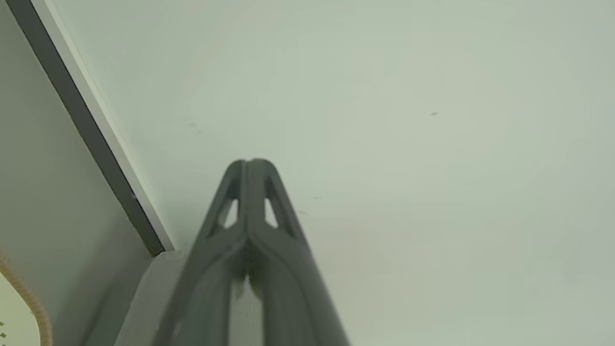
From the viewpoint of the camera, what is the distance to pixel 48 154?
0.63 metres

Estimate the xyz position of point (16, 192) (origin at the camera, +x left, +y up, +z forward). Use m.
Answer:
(0.424, -0.029, 0.561)

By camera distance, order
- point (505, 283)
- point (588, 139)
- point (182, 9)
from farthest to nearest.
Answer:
point (505, 283), point (588, 139), point (182, 9)

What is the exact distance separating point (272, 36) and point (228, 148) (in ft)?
0.67

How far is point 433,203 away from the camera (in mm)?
782

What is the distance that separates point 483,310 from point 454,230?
0.717ft

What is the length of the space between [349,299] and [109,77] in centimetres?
64.8

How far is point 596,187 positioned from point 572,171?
6.0cm

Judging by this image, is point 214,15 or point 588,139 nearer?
point 214,15

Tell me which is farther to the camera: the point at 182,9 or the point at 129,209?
the point at 129,209

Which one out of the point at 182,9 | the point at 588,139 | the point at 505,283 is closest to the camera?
the point at 182,9

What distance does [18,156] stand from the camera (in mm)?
570

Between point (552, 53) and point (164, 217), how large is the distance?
2.240ft

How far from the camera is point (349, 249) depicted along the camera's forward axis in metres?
0.84

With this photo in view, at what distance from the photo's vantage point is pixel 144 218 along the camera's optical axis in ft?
2.60

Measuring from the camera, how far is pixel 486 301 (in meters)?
0.90

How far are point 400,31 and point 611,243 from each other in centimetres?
56.7

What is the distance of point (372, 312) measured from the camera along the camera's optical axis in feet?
3.12

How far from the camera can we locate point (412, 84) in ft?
2.13

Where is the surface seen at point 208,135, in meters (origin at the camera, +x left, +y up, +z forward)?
(0.163, 0.064, 0.686)

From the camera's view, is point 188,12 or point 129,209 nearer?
point 188,12

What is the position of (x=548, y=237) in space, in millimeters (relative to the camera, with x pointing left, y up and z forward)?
(-430, -115, 822)

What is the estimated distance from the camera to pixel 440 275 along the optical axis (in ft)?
2.91
